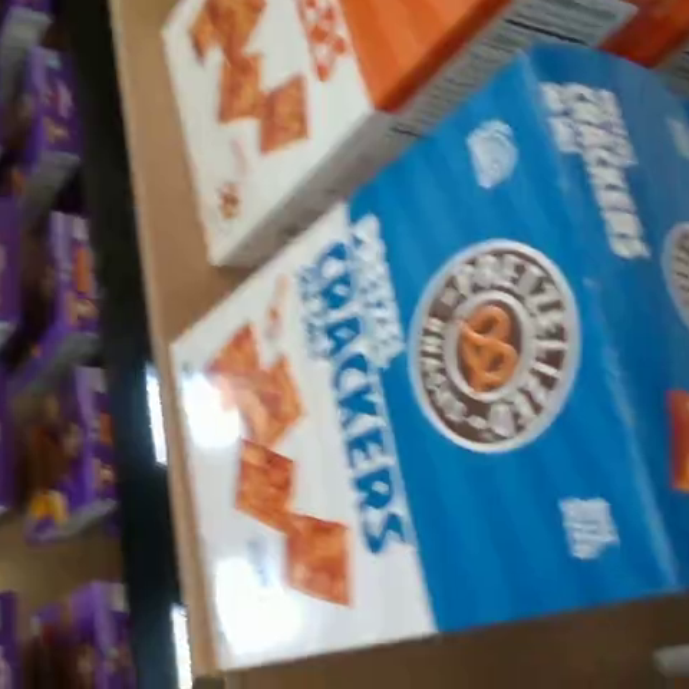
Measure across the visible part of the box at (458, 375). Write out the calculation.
True size ≈ 14.0 cm
Edge pixels: (419, 141), (501, 622)
Apparent size = √((501 − 419)² + (622 − 141)²) = 488 px
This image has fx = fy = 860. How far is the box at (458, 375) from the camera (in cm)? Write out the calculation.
Depth = focal length × true size ÷ apparent size = 860 × 14.0 ÷ 488 = 24.7 cm
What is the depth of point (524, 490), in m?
0.221
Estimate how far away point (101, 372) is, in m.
0.893
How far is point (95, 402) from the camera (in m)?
0.876
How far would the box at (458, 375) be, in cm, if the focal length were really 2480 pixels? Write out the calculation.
Depth = focal length × true size ÷ apparent size = 2480 × 14.0 ÷ 488 = 71.1 cm
